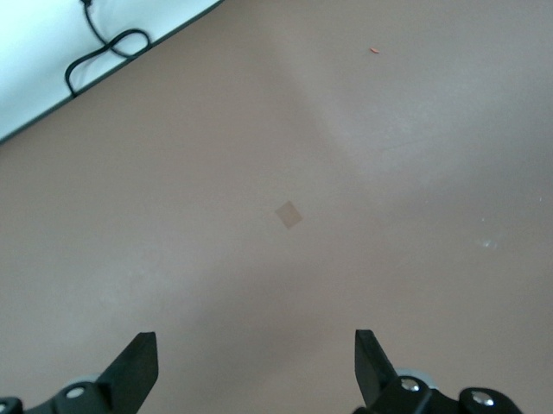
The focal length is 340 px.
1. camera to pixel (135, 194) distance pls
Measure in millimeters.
450 millimeters.
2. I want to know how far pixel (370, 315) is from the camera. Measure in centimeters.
42.3 centimeters.
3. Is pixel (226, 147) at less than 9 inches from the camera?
No.
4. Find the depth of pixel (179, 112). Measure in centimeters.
44.2 centimeters.
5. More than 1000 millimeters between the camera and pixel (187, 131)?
No.
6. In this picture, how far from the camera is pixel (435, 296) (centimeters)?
41.5 centimeters.
